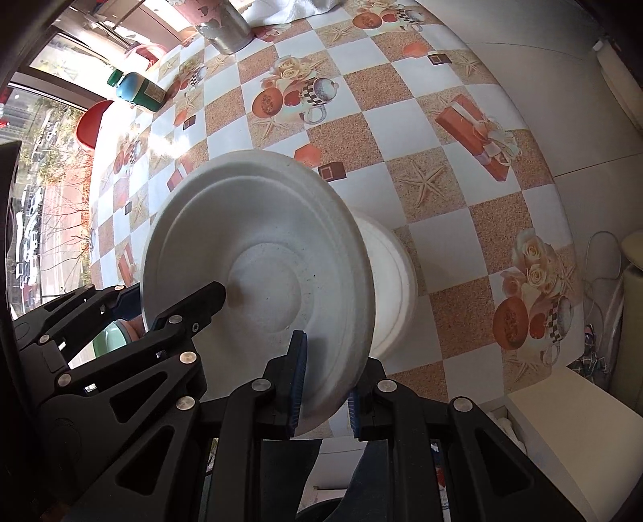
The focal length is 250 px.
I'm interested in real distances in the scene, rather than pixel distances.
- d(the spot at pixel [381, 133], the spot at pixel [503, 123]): 136 mm.
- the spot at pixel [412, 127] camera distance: 202 mm.
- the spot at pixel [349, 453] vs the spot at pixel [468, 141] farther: The spot at pixel [349, 453].
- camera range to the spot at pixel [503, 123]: 169 mm.
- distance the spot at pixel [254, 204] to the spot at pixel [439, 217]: 163 mm.
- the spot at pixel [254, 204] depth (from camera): 111 mm.
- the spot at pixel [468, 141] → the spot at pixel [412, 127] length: 58 mm.
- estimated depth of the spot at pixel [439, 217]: 200 mm.
